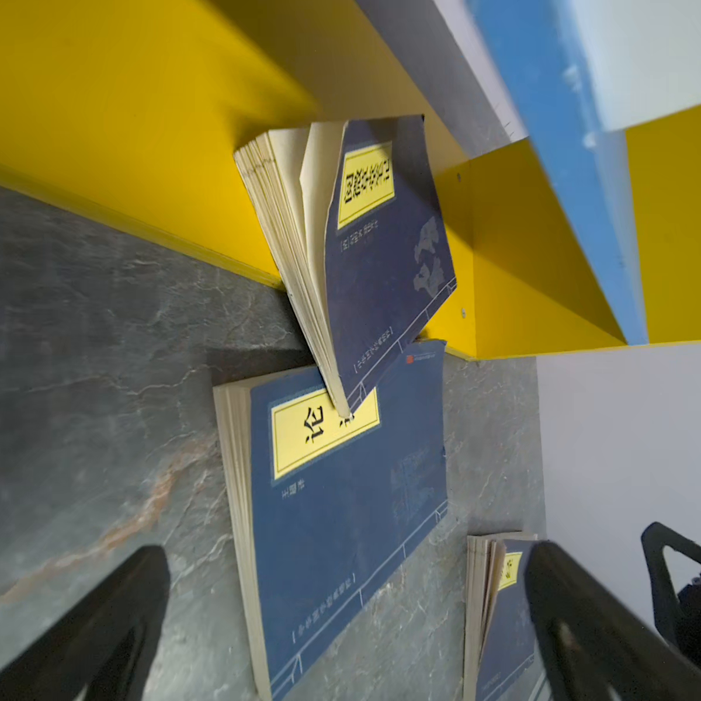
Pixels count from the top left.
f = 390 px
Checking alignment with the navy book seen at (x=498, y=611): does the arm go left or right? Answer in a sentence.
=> The side of the gripper that the navy book seen at (x=498, y=611) is on is the right.
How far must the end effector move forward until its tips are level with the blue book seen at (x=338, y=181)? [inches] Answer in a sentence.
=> Moving straight along its axis, the tool tip reaches the level of the blue book seen at (x=338, y=181) after 5.3 inches.
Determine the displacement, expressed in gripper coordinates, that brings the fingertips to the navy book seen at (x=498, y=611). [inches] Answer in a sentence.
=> In the end effector's own frame, reaching the navy book seen at (x=498, y=611) takes a move of 5.9 inches right, 11.2 inches down and 6.4 inches forward.
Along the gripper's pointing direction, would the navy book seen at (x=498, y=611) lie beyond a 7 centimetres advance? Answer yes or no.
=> yes
